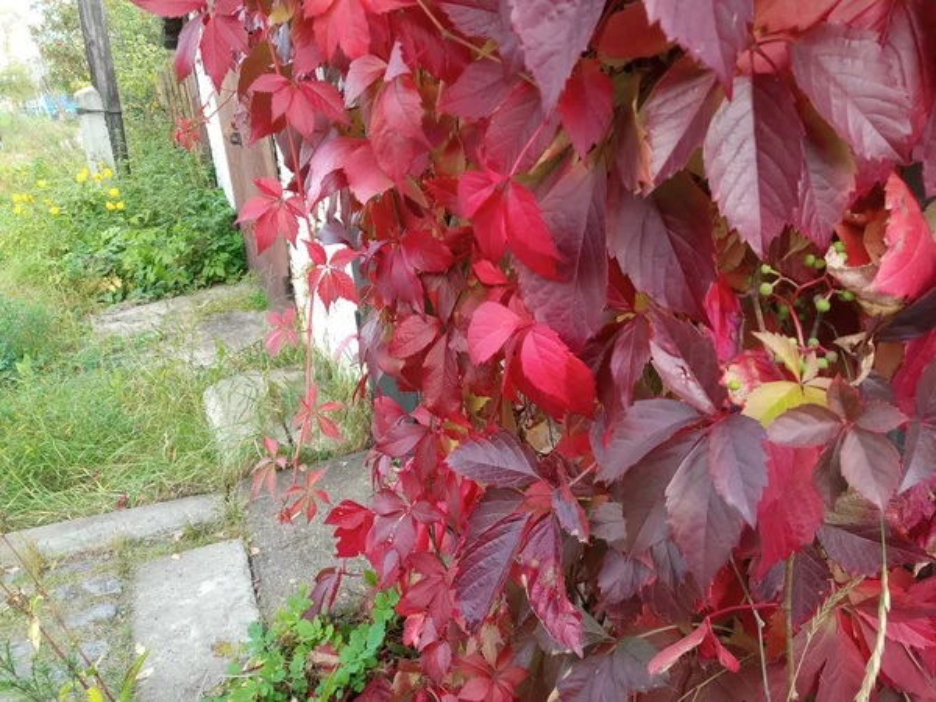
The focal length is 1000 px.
Input: Depth estimate for the paving stone located at (304, 540), please. Tell me briefly.
Output: Maybe 70.7 in.
Input: Determine whether the point at (440, 290) is located at a distance greater than 30 in from the camera.
Output: yes
Input: What's the camera depth reading for the point at (425, 485)? Tell me briefly.
Output: It's roughly 45.2 in from the lens.
Input: How far is the point at (829, 145) from where the picture was taken? Tell me briefly.
Output: Its depth is about 31.1 in.
Input: what depth is the point at (440, 353) at
Tell me briefly.
Output: 40.0 in, roughly.
Input: Give an estimate of the distance between the point at (425, 485) and the point at (440, 290). Tell me briefly.
Output: About 10.0 in apart.
Input: How far apart, point to point, are the point at (829, 145) and the paving stone located at (304, 540)? Tell me briefly.
Output: I'd say 49.8 in.
